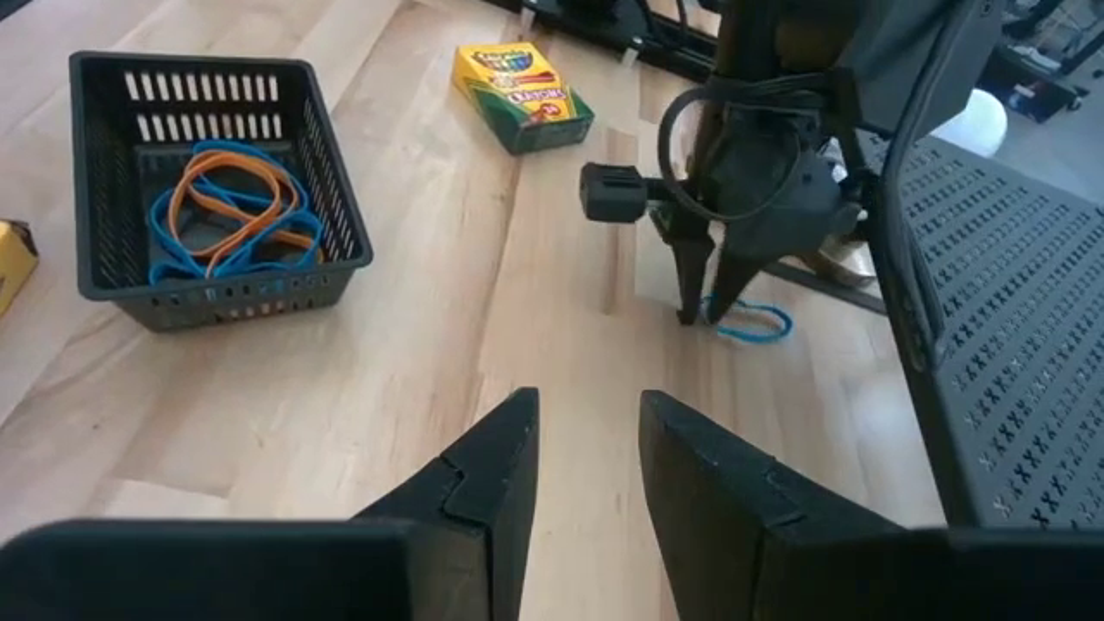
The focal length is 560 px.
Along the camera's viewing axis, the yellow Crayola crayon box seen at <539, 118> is 411mm out.
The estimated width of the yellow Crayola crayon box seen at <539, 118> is 108mm.
